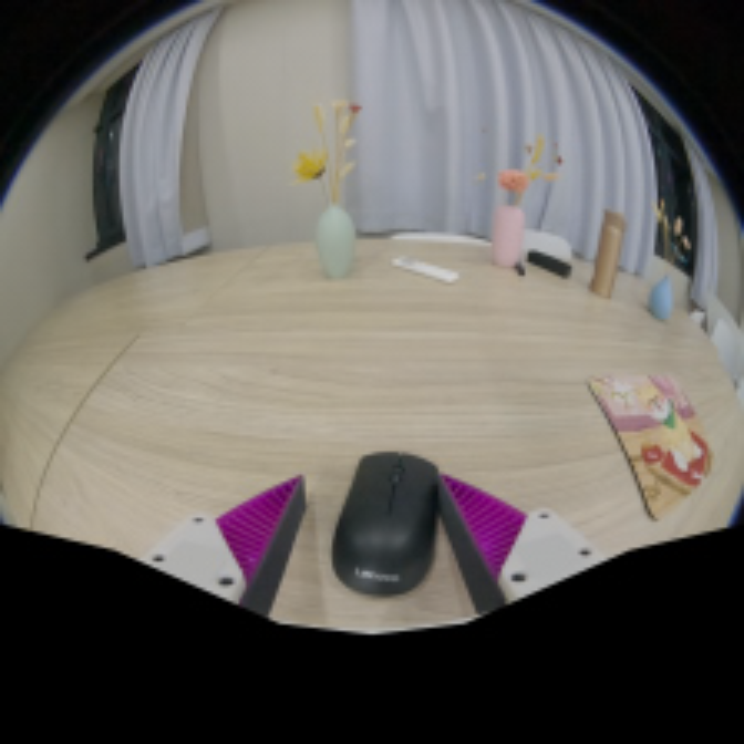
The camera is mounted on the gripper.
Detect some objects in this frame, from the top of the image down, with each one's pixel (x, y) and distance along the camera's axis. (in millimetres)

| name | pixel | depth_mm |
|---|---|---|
| yellow flower | [310, 164] | 370 |
| pink flower | [513, 181] | 436 |
| pink vase | [509, 220] | 511 |
| light green vase | [337, 234] | 449 |
| white remote control | [440, 274] | 505 |

